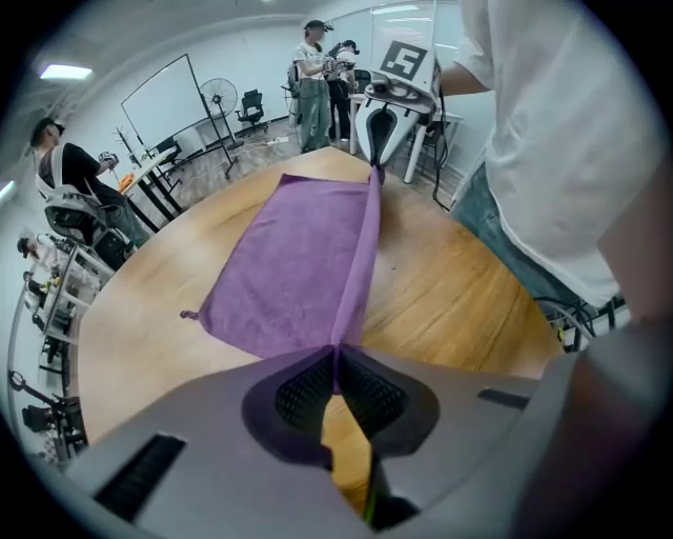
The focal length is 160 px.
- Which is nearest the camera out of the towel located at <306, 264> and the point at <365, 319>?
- The nearer one is the point at <365, 319>.
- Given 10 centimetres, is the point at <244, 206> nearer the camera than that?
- No
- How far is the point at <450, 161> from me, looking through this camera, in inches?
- The depth is 66.7 inches.
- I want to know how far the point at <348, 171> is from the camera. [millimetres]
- The point at <348, 171> sits about 299 millimetres away.
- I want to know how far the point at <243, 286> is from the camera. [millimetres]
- It's 177 millimetres away.
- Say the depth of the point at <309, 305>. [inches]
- Somewhere near 6.5 inches.
